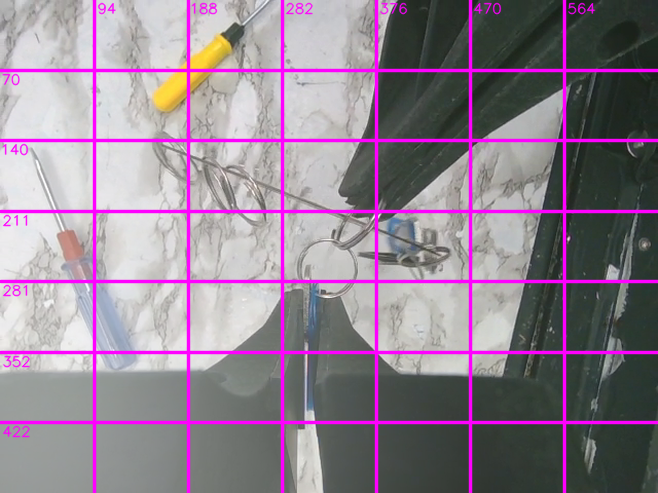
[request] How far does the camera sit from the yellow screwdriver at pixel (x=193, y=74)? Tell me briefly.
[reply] Estimated at 338 millimeters.
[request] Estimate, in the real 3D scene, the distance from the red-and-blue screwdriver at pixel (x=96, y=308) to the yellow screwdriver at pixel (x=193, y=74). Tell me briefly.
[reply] About 208 millimeters apart.
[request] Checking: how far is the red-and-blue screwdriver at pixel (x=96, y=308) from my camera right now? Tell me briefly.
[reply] About 316 millimeters from the camera.
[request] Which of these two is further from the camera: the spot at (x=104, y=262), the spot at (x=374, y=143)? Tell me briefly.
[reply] The spot at (x=104, y=262) is the farther one.
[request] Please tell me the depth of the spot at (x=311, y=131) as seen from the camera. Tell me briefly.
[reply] I'd say 360 millimeters.
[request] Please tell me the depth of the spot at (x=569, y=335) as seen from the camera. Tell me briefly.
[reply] Depth: 377 millimeters.
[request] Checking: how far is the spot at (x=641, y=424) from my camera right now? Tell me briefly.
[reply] About 375 millimeters.
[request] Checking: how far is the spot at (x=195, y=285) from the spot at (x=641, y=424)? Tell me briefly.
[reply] approx 430 millimeters
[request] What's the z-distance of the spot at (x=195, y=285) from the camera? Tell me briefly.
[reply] Maybe 344 millimeters.
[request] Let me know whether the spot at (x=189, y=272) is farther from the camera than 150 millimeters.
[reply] Yes
